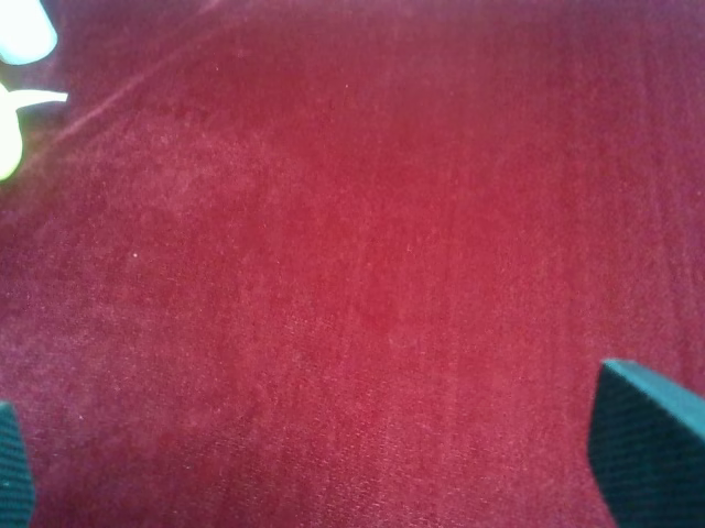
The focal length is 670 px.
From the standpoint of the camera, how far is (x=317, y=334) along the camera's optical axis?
39.8 centimetres

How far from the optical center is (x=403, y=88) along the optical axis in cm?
50.3

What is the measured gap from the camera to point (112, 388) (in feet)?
1.265

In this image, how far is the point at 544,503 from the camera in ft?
1.127

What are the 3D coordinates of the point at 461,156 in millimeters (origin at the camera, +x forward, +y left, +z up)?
(466, -70, 84)

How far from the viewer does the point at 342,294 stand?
41.1 cm

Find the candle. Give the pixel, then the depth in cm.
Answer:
[24, 33], 53.0 cm

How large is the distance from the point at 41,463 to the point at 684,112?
469mm

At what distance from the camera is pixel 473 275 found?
0.415 metres

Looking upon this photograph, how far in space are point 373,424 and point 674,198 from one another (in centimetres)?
24.7

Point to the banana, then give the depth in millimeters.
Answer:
(7, 138), 458 millimeters

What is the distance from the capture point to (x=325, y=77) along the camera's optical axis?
0.513m

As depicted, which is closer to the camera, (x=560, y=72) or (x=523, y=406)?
(x=523, y=406)

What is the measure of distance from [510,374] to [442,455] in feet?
0.201

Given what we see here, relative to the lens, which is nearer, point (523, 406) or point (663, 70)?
point (523, 406)

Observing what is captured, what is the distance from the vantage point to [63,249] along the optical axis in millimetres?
438

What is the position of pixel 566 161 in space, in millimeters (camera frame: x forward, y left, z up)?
(461, -140, 80)

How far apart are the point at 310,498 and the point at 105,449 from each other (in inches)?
4.53

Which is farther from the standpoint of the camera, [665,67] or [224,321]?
[665,67]
